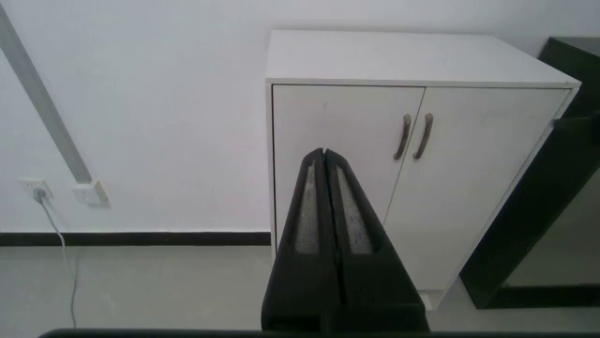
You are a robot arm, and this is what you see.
Estimate the true distance between pixel (570, 298) and pixel (450, 97).
A. 52cm
B. 96cm
C. 29cm
D. 16cm

B

How far from the camera would you say pixel (139, 102) is?
A. 74cm
B. 43cm

A

Farther one, pixel (450, 97) or pixel (412, 190)?
A. pixel (412, 190)
B. pixel (450, 97)

A

Checking: how far is pixel (570, 298) from my camera right now?
A. 97cm
B. 171cm
C. 303cm

A

Work out how far pixel (263, 188) is from the camera's viewpoint.
A. 59cm
B. 93cm

B

camera distance: pixel (163, 271) less than pixel (26, 57)?
A. No
B. Yes

A

